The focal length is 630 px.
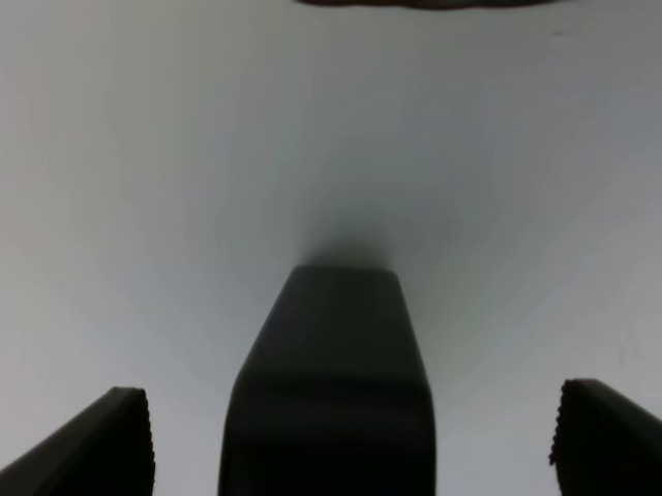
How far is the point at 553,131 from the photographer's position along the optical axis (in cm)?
18.1

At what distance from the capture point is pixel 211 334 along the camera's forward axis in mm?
197

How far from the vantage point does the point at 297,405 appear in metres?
0.10

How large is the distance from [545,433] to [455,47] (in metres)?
0.12

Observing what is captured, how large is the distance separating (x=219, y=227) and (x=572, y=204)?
0.10m

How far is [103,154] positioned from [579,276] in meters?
0.15

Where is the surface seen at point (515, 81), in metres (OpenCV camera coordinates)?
(0.053, -0.046, 0.180)

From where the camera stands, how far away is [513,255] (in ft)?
0.61

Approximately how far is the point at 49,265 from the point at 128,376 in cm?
4.3

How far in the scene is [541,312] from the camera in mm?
189

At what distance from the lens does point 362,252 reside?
190 millimetres

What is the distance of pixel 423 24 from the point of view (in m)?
0.18

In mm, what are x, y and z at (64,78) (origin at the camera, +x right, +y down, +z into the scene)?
(-78, -49, 189)

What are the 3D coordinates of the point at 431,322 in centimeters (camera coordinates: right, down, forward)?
(3.1, 2.4, 19.2)

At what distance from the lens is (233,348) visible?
0.648 feet

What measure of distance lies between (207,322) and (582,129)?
0.12m

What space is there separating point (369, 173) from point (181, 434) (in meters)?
0.10

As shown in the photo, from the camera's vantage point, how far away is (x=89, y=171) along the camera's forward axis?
0.19 m
